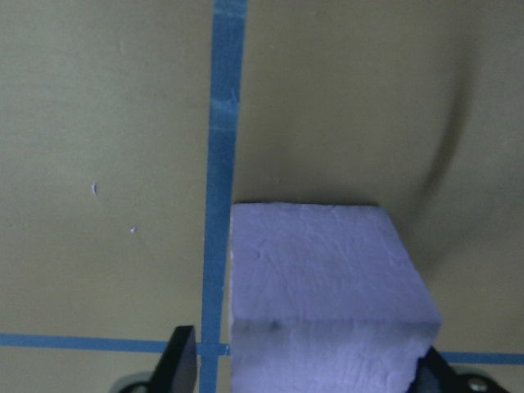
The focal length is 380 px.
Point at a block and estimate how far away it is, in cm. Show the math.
Pixel: (328, 286)
Endpoints: (231, 298), (431, 298)
Size in the image = 431 − 231 = 200 px
Real size ≈ 6.0 cm
Distance from the camera = focal length × real size / size in the image = 380 × 6.0 / 200 = 11.4 cm
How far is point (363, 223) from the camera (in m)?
0.146
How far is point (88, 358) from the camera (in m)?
0.209
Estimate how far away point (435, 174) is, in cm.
15.1
